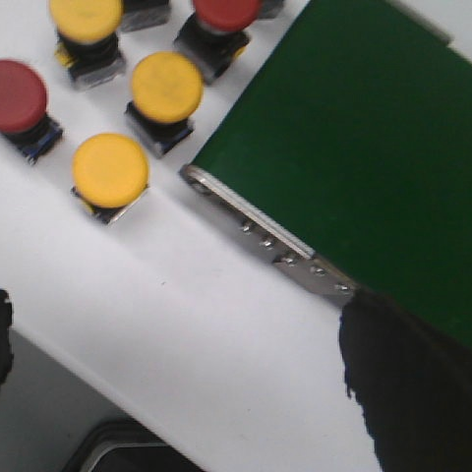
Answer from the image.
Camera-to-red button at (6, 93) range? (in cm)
Roughly 23.8 cm.
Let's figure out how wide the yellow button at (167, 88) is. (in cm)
My estimate is 3.7 cm.
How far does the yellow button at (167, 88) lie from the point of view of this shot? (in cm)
Around 24.9 cm.
